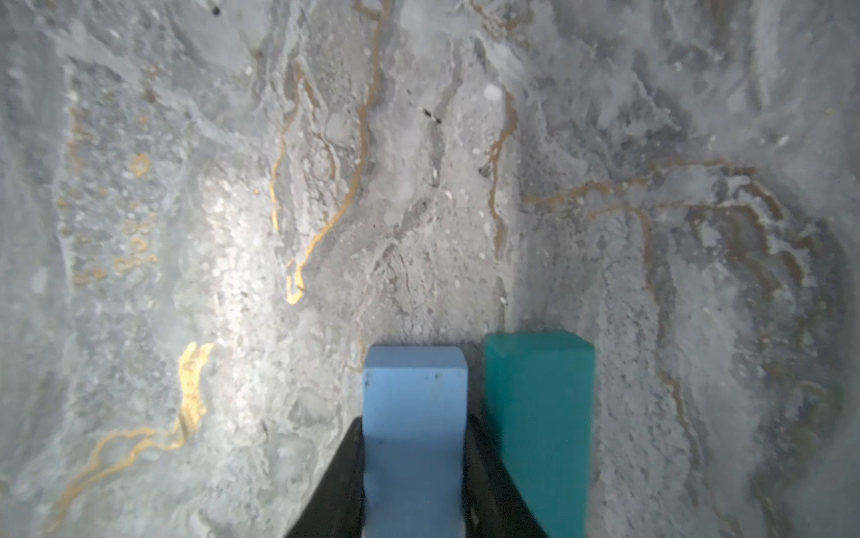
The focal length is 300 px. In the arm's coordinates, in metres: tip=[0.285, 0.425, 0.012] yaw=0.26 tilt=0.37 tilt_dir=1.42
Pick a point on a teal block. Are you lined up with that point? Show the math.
Teal block: at (539, 378)
Spot straight below the gripper: (418, 434)
Offset right in the picture ≈ 0.031 m
Offset up in the picture ≈ 0.023 m
Picture right, in the arm's axes = (cos(yaw), sin(yaw)) = (cos(0.26), sin(0.26)) = (0.966, 0.257)
Picture up, in the arm's axes = (-sin(yaw), cos(yaw)) = (-0.257, 0.966)
Move = offset right × picture right + offset up × picture up = 0.031 × (0.966, 0.257) + 0.023 × (-0.257, 0.966) = (0.024, 0.030) m
Target = tip + move = (0.285, 0.425) + (0.024, 0.030) = (0.309, 0.455) m
Length of the move = √(0.024² + 0.030²) = 0.038 m
Lined up (within 0.02 m)? 0.038 ≥ 0.02, so no
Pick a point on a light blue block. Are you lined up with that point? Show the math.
Light blue block: at (416, 379)
Spot straight below the gripper: (418, 434)
Offset right in the picture ≈ -0.003 m
Offset up in the picture ≈ 0.025 m
Picture right, in the arm's axes = (cos(yaw), sin(yaw)) = (cos(0.26), sin(0.26)) = (0.966, 0.257)
Picture up, in the arm's axes = (-sin(yaw), cos(yaw)) = (-0.257, 0.966)
Move = offset right × picture right + offset up × picture up = -0.003 × (0.966, 0.257) + 0.025 × (-0.257, 0.966) = (-0.009, 0.023) m
Target = tip + move = (0.285, 0.425) + (-0.009, 0.023) = (0.276, 0.448) m
Length of the move = √((-0.009)² + 0.023²) = 0.025 m
Lined up (within 0.02 m)? 0.025 ≥ 0.02, so no
